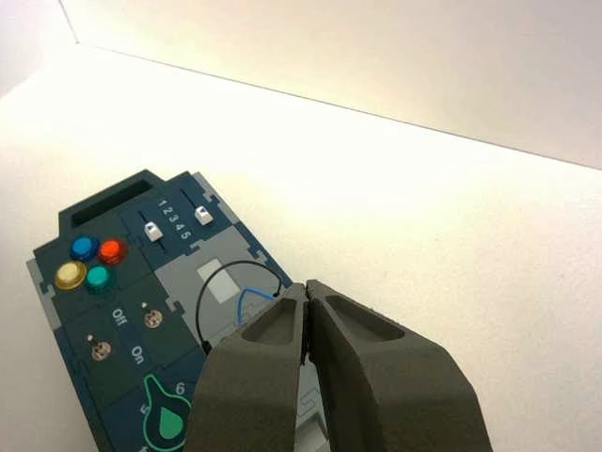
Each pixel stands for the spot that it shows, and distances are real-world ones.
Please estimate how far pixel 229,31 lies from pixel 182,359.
Best guess: 55.9 cm.
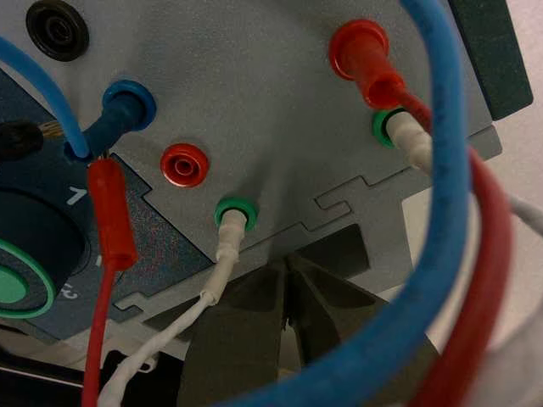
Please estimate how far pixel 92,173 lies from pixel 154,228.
Best guess: 4.1 cm.
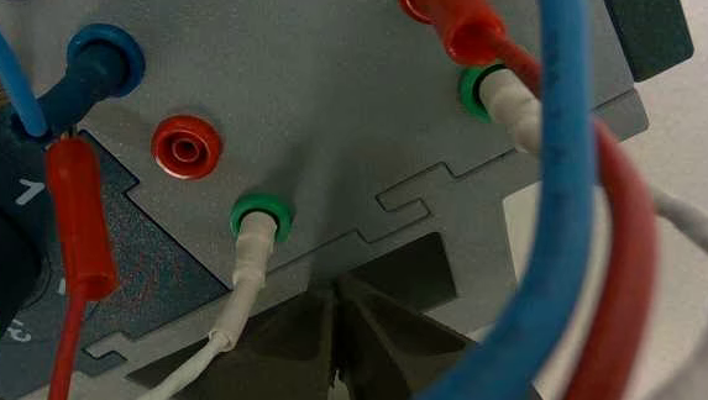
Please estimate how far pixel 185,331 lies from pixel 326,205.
Best guess: 6.0 cm.
